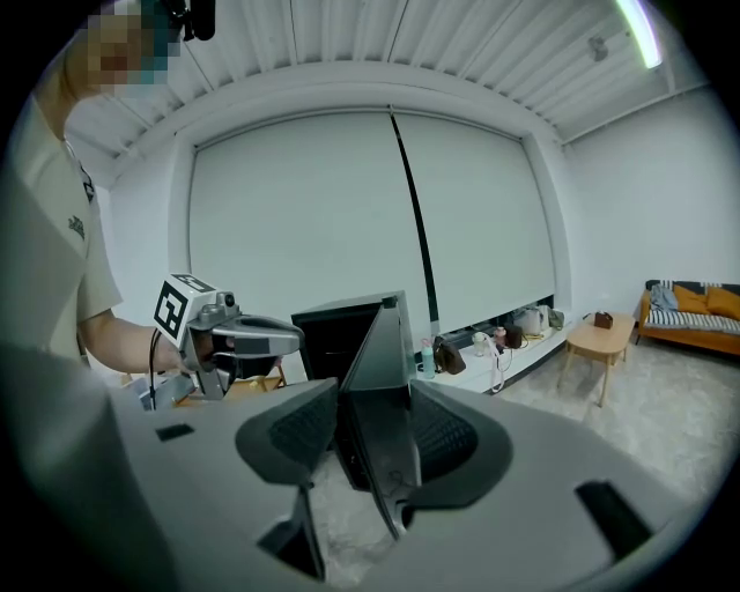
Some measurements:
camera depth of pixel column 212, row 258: 997 mm
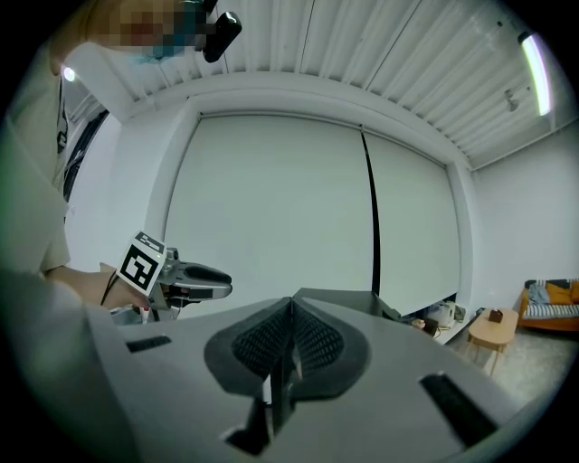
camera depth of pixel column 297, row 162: 1096 mm
